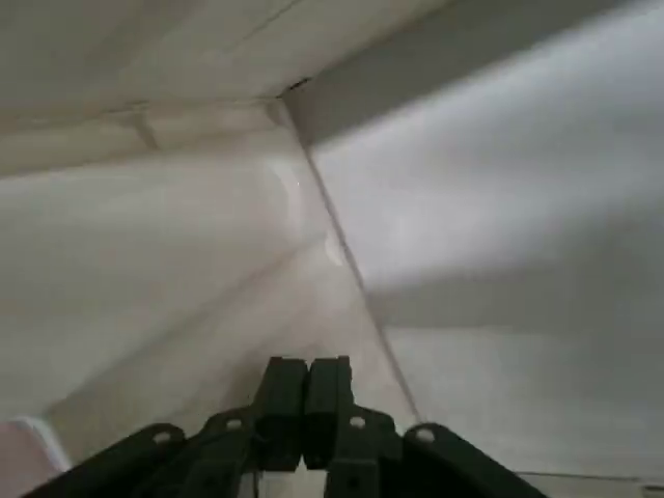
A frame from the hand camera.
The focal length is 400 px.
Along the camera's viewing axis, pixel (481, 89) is 6.5 in out.
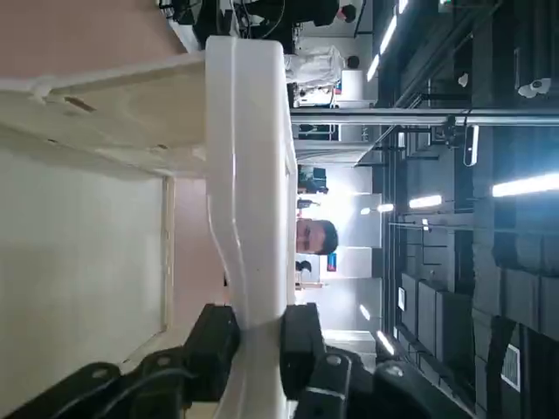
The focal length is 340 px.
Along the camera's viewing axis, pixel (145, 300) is 18.5 in out.
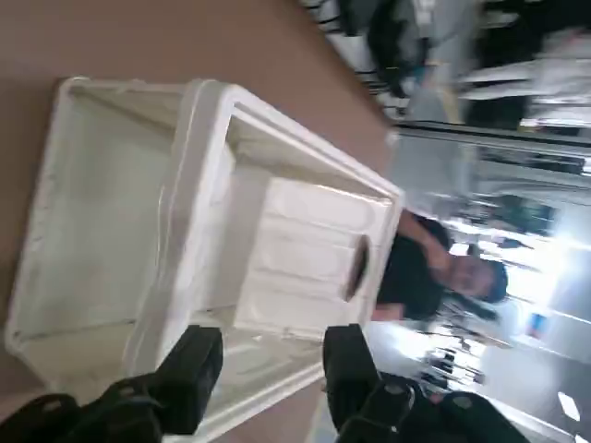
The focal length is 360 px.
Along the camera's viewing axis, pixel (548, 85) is 152.5 in out.
